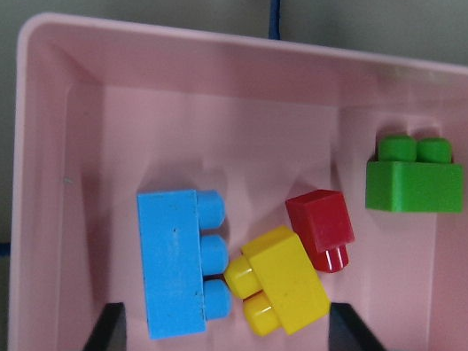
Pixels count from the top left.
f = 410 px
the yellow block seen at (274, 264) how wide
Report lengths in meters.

~0.057 m.

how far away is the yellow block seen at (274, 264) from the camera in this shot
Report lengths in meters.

~0.297 m.

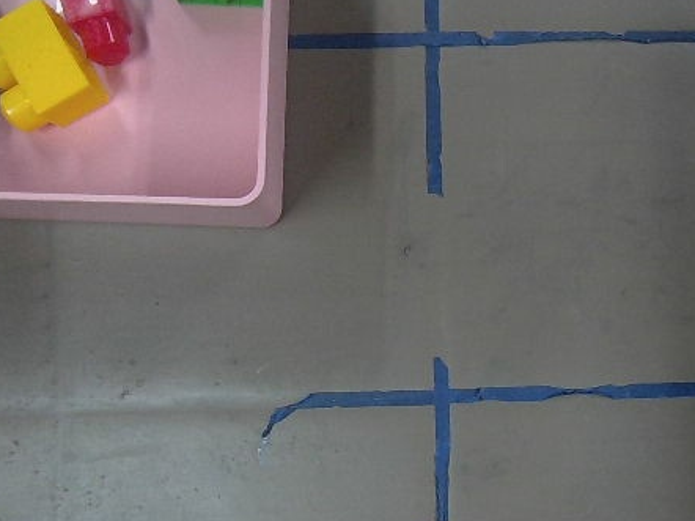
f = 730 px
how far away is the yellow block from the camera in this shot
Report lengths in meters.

~0.445 m.

